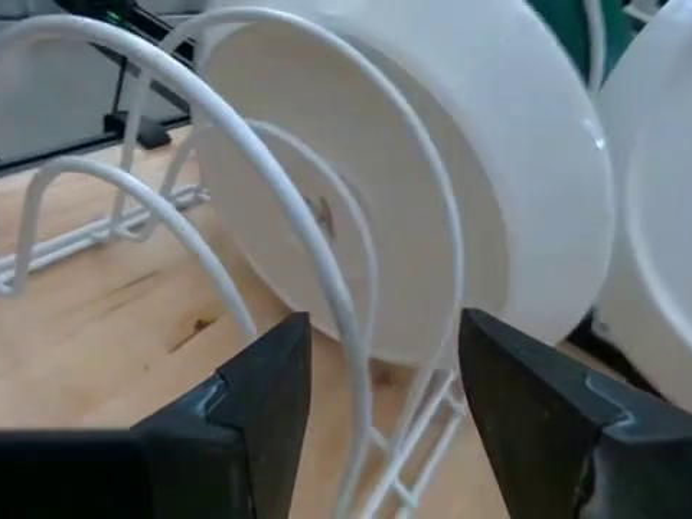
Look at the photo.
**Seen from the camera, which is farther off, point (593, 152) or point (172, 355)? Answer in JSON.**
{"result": "point (172, 355)"}

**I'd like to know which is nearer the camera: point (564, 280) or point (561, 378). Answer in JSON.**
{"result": "point (561, 378)"}

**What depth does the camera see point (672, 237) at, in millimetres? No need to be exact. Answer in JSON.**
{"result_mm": 217}

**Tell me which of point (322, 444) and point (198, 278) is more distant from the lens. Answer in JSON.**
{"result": "point (198, 278)"}

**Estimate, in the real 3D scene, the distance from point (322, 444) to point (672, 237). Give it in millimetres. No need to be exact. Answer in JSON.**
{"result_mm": 200}

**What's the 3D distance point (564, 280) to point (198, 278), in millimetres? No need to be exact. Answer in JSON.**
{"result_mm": 223}

